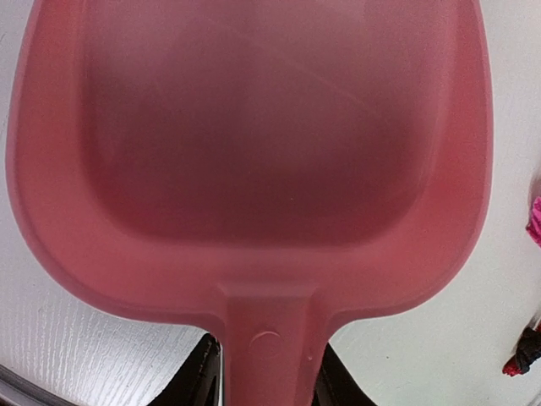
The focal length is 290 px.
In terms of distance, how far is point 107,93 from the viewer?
0.07 meters

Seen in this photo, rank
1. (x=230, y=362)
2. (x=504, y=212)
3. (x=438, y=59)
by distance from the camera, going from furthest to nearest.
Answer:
(x=504, y=212) > (x=438, y=59) > (x=230, y=362)

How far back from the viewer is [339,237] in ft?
0.32

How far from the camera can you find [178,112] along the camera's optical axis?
81mm

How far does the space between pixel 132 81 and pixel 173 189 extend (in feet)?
0.12

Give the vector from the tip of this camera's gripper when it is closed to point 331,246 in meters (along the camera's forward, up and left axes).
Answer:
(0.005, 0.036, -0.025)

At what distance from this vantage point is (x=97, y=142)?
7.8 cm

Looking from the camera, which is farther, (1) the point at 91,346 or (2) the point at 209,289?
(1) the point at 91,346

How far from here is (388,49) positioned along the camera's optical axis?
84 millimetres

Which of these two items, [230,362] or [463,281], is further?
[463,281]

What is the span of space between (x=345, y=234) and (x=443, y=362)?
0.433 ft

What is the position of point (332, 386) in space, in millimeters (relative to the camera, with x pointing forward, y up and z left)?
(61, -47, -18)

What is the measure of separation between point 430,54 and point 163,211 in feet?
0.36

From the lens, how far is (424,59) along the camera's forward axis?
8.6cm

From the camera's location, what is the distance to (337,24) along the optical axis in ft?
0.26

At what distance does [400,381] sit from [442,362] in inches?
1.31

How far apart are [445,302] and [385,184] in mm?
81

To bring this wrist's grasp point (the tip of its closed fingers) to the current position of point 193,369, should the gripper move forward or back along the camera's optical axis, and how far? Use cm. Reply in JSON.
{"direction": "back", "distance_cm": 2.5}

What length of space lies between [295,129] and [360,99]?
0.081 ft

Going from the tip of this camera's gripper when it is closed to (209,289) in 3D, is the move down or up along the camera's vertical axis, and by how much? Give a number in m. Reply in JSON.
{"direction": "up", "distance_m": 0.029}

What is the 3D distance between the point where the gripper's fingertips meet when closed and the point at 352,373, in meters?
0.07

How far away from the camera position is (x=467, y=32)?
0.09 metres

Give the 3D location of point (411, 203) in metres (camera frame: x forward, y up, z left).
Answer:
(0.099, -0.002, -0.056)

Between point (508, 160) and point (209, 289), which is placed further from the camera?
point (508, 160)

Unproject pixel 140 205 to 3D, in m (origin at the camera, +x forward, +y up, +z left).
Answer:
(0.085, -0.002, 0.038)

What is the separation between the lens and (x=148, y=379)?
106mm

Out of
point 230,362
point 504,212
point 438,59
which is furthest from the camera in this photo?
point 504,212
